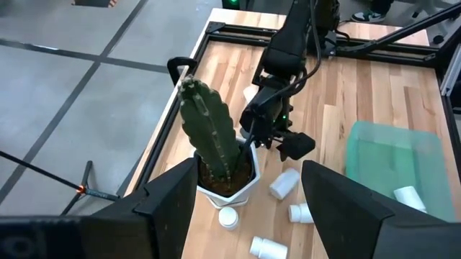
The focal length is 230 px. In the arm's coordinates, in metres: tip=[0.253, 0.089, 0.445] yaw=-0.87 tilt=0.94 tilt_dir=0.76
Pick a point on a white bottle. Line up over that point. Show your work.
White bottle: pixel (284, 184)
Where the gripper would land: below the picture
Gap right in the picture: about 0.072 m
Gap up in the picture: about 0.149 m
Picture right, in the arm's axes = (cos(yaw), sin(yaw)) = (cos(-0.87), sin(-0.87)) = (0.645, -0.764)
Picture up, in the arm's axes = (-sin(yaw), cos(yaw)) = (0.764, 0.645)
Move = gap right * picture right + gap up * picture up = 0.072 * (0.645, -0.764) + 0.149 * (0.764, 0.645) = (0.160, 0.041) m
Target = tip + move = (0.253, 0.089) + (0.160, 0.041) = (0.413, 0.130) m
Distance to move = sqrt(0.160^2 + 0.041^2) = 0.165 m
Lined up to begin with (within 0.02 m)? 0.165 >= 0.02, so no
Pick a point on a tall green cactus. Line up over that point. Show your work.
Tall green cactus: pixel (207, 119)
Where the gripper would land: below the picture
Gap right in the picture: about -0.054 m
Gap up in the picture: about 0.133 m
Picture right, in the arm's axes = (cos(yaw), sin(yaw)) = (cos(-0.87), sin(-0.87)) = (0.645, -0.764)
Picture up, in the arm's axes = (-sin(yaw), cos(yaw)) = (0.764, 0.645)
Move = gap right * picture right + gap up * picture up = -0.054 * (0.645, -0.764) + 0.133 * (0.764, 0.645) = (0.067, 0.127) m
Target = tip + move = (0.253, 0.089) + (0.067, 0.127) = (0.320, 0.216) m
Distance to move = sqrt(0.067^2 + 0.127^2) = 0.144 m
Lined up to begin with (within 0.02 m)? 0.144 >= 0.02, so no
